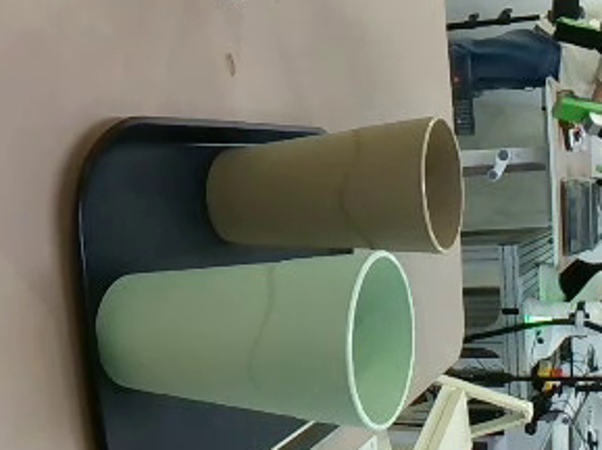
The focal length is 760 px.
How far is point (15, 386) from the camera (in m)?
0.32
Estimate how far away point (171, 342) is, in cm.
34.8
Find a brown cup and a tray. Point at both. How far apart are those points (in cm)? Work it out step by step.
Brown cup: at (342, 184), depth: about 43.1 cm
Tray: at (111, 269), depth: about 39.4 cm
Difference in the image plane: about 13.4 cm
Depth difference = 43.1 - 39.4 = 3.7 cm
Total distance = sqrt(difference in the image plane^2 + depth difference^2) = sqrt(13.4^2 + 3.7^2) = 13.9 cm
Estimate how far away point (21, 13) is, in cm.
32.6
